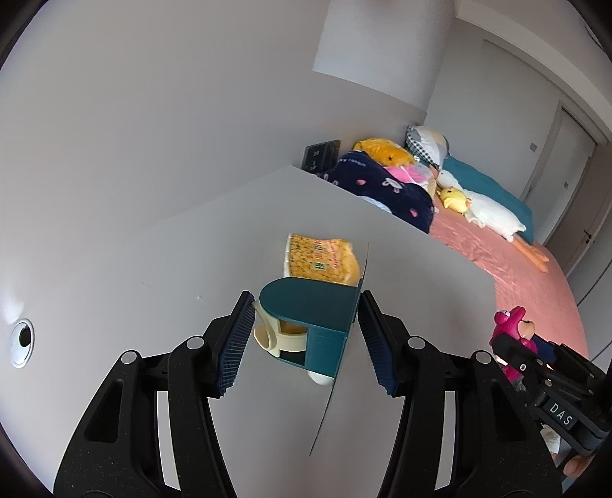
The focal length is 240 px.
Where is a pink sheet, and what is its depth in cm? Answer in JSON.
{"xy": [447, 225], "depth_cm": 107.1}
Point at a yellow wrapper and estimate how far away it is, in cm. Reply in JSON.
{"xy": [330, 260], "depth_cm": 26.4}
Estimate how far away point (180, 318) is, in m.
0.19
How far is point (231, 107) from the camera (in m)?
0.28
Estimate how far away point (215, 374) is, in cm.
6.3
